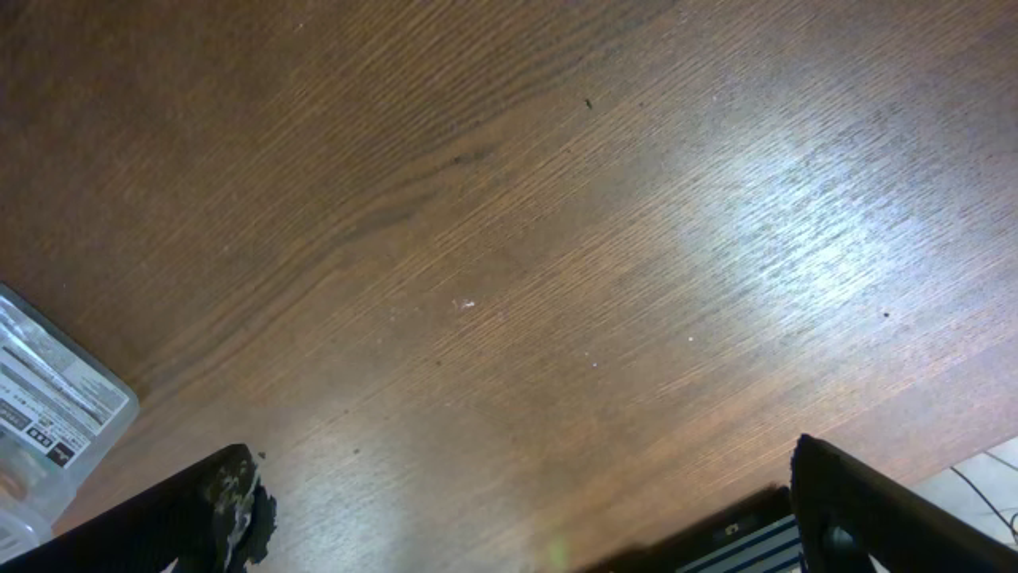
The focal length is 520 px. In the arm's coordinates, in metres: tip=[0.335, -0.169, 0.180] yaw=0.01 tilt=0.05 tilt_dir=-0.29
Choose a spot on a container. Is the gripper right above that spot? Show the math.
Container: at (69, 405)
Where the gripper would land: (490, 195)
Error right in the image: about -0.220 m
Error up in the image: about -0.101 m
Image right, in the arm's axes = (cos(yaw), sin(yaw)) = (cos(0.01), sin(0.01)) = (1.000, 0.010)
Image up, in the arm's axes = (-sin(yaw), cos(yaw)) = (-0.010, 1.000)
Move = error right * image right + error up * image up = -0.220 * (1.000, 0.010) + (-0.101) * (-0.010, 1.000) = (-0.219, -0.103) m
Target = tip + move = (0.335, -0.169) + (-0.219, -0.103) = (0.116, -0.272) m
Distance to move = sqrt((-0.219)^2 + (-0.103)^2) = 0.242 m
Lined up (within 0.02 m)? 0.242 >= 0.02, so no
